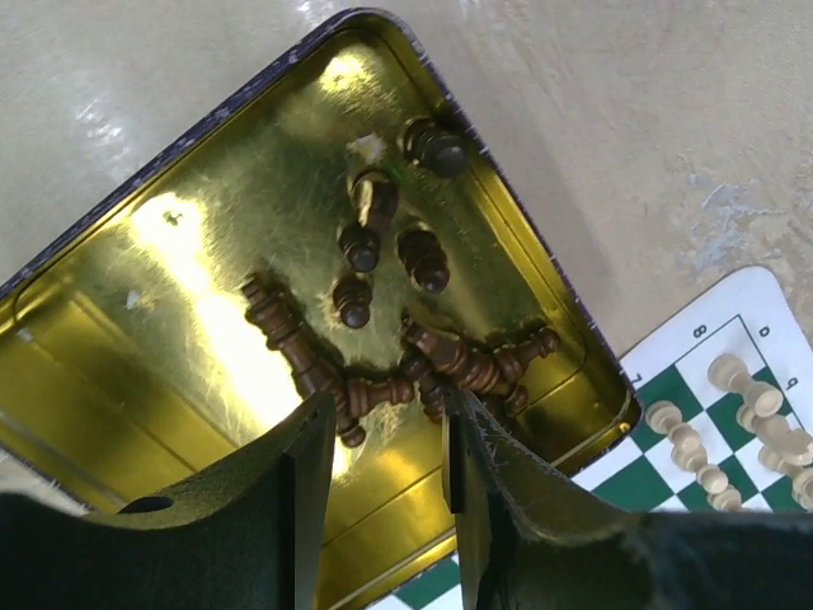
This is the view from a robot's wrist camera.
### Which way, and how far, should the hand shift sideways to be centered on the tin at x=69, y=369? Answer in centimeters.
Left 12.8 centimeters.

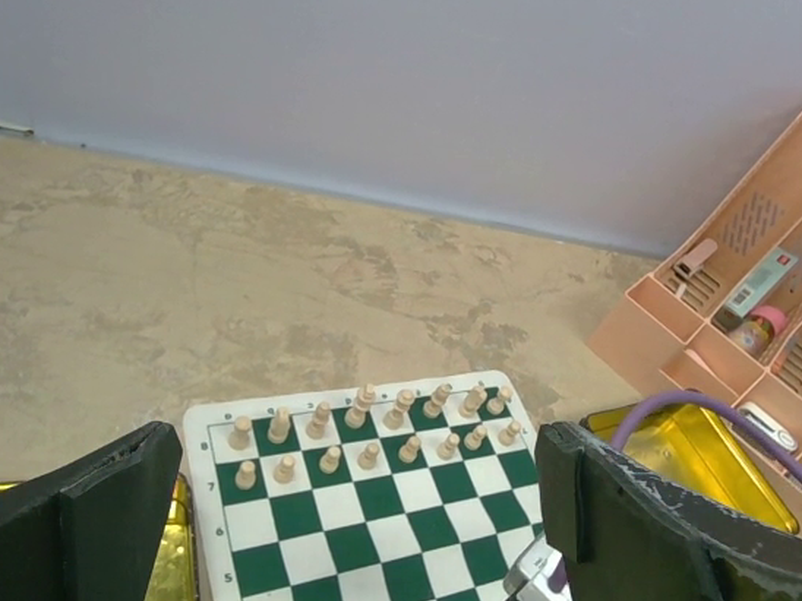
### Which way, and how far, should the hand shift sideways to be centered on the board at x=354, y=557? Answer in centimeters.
Left 2.7 centimeters.

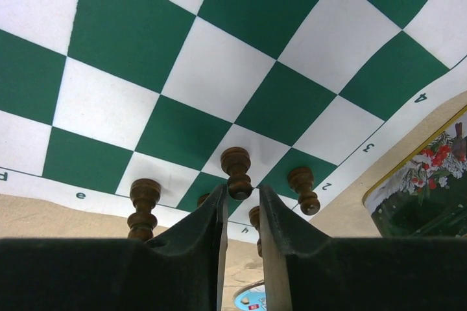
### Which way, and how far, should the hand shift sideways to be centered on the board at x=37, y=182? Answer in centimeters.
Left 11.0 centimeters.

